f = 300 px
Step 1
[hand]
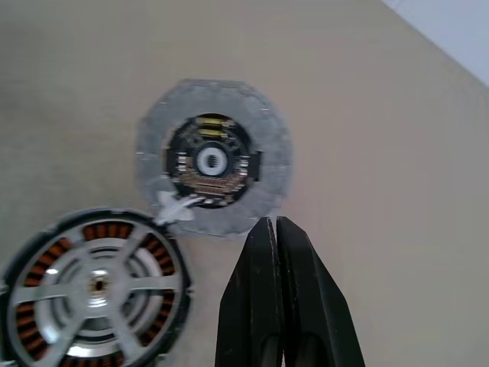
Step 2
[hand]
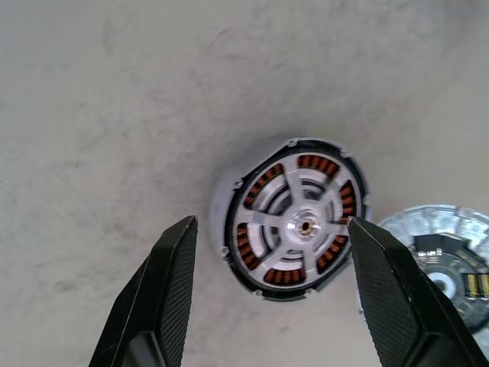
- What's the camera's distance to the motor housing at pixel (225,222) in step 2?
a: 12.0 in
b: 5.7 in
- b: 5.7 in
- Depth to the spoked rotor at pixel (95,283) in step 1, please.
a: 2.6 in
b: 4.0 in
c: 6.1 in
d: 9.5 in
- c: 6.1 in
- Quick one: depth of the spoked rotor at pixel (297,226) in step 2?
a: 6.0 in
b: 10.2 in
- a: 6.0 in
